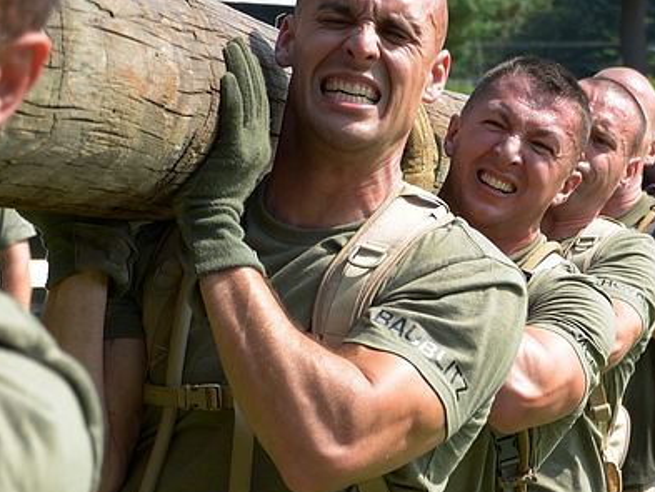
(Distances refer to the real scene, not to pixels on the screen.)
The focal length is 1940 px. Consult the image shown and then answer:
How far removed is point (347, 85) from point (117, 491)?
2.75ft

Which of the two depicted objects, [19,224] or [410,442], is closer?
[410,442]

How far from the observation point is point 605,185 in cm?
583

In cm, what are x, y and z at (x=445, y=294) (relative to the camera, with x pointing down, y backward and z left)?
(9, -348, -21)

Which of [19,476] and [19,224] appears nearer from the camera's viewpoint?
[19,476]

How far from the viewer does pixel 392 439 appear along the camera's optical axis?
3237 millimetres

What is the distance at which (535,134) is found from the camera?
470 centimetres

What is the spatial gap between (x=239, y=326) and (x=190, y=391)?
0.99ft

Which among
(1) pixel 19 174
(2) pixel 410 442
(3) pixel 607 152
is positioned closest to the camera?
(1) pixel 19 174

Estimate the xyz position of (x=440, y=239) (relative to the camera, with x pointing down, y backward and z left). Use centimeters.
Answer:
(-1, -358, -21)

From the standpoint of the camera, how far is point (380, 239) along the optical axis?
3.55 m

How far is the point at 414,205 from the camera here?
12.0ft

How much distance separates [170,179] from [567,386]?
1390 millimetres

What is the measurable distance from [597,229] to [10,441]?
414 centimetres

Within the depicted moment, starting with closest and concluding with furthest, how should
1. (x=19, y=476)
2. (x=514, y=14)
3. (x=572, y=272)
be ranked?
(x=19, y=476) → (x=572, y=272) → (x=514, y=14)

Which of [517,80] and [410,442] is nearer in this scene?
[410,442]

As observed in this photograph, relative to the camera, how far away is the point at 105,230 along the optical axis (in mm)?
3443

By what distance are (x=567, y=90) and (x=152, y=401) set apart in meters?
1.77

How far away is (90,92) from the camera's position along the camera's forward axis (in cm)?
273

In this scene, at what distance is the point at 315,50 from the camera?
11.6 ft

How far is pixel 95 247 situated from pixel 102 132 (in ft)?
2.15

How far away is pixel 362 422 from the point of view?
10.4ft

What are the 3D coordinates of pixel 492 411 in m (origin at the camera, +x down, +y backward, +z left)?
(0.35, -4.13, -0.35)
